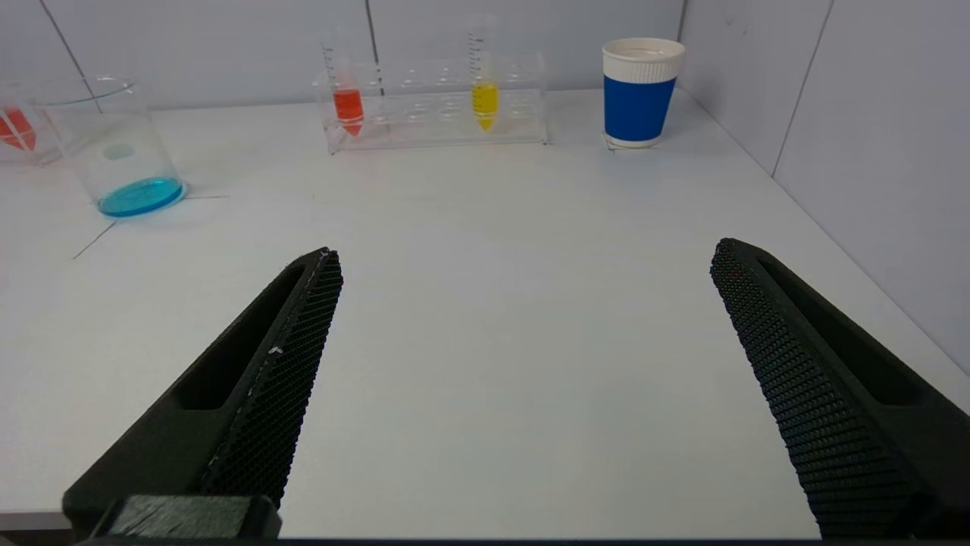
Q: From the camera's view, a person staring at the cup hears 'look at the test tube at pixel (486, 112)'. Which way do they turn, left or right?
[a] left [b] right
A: [a]
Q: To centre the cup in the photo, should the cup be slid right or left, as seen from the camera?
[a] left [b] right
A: [a]
